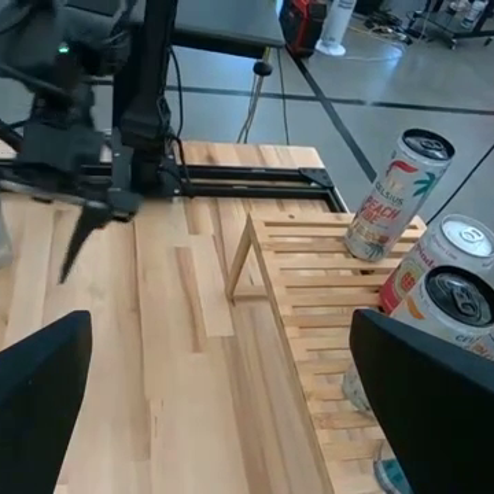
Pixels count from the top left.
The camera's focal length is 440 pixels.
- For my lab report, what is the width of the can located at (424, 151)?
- 5.5 cm.
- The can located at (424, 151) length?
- 16.0 cm.
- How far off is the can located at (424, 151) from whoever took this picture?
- 44.7 cm.
